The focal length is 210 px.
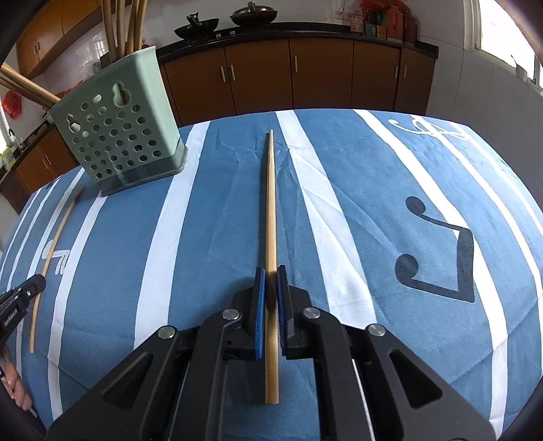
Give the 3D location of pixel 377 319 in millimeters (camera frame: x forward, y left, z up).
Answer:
(104, -63, -59)

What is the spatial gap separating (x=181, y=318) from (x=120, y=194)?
0.178 meters

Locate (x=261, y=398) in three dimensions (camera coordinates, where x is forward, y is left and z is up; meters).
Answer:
(0.082, 0.005, -0.095)

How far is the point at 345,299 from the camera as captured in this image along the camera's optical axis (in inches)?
4.54

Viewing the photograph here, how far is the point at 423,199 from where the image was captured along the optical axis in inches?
6.33

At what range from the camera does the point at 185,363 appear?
0.205ft

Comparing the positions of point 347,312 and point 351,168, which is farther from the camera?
point 351,168

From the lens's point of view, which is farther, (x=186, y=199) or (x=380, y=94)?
(x=380, y=94)

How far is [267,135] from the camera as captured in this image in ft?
0.797

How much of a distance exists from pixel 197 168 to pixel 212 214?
0.076 meters

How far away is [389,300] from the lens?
4.34 inches

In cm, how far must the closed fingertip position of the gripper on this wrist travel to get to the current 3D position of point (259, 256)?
1.9

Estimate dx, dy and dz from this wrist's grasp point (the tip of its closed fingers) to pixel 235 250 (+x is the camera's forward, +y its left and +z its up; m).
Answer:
(0.015, 0.026, 0.016)

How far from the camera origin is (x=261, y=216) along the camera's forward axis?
162mm

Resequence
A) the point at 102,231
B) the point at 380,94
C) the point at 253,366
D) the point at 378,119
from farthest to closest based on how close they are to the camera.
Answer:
the point at 380,94
the point at 378,119
the point at 102,231
the point at 253,366

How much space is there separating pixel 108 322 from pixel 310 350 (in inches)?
5.82

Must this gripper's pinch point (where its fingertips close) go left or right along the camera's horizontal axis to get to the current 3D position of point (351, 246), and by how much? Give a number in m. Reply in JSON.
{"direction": "right", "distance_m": 0.055}

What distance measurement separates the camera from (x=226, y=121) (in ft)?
0.931

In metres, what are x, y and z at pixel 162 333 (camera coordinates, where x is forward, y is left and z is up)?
(0.063, 0.041, -0.043)

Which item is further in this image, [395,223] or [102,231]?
[102,231]

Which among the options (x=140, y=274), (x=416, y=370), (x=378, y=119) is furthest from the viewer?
(x=378, y=119)

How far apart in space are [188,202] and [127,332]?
0.124m

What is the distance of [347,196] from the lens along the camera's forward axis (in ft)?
0.556

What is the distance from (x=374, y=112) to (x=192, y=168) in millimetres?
297

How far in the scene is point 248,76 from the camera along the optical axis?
1024 millimetres

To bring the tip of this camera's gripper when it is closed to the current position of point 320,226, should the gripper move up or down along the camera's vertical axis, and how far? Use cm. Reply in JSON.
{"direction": "up", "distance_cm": 3.2}

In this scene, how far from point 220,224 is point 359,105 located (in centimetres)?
147.7
